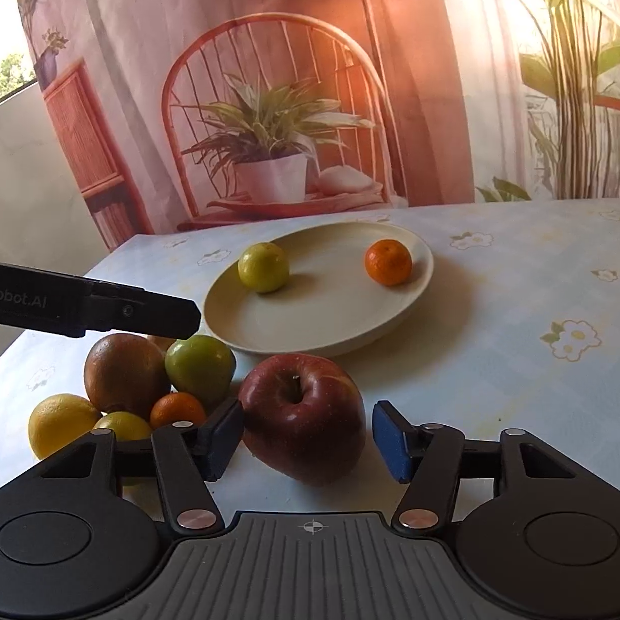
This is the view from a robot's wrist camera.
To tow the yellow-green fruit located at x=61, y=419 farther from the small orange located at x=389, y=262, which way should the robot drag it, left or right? Left.
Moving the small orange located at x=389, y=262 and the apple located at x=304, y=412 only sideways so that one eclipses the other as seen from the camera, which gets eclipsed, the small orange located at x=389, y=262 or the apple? The small orange.
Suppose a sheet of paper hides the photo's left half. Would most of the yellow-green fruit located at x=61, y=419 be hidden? Yes.
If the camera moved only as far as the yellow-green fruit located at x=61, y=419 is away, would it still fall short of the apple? No.
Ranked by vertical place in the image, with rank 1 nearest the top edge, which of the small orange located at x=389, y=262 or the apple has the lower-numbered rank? The small orange.
